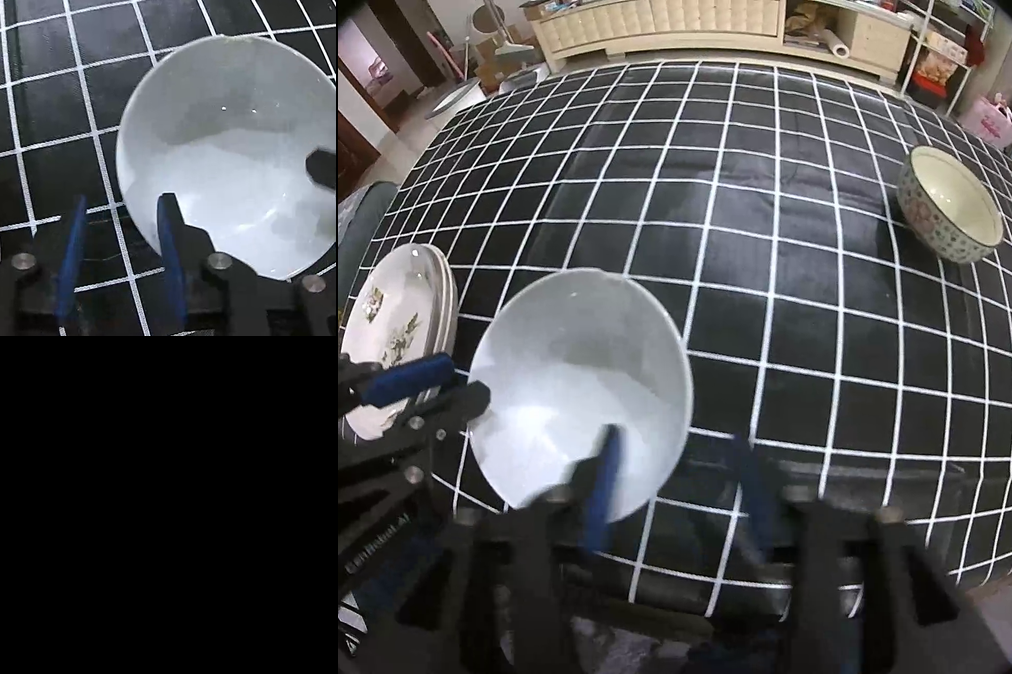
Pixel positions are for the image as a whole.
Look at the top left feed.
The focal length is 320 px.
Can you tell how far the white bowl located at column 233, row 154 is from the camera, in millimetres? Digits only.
165
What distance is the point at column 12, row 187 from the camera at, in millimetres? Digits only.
179
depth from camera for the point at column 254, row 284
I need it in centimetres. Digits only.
7.6
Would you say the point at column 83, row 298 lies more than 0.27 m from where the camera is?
No.
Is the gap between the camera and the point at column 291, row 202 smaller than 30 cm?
Yes.
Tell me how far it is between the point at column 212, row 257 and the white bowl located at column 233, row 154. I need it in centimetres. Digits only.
8.9
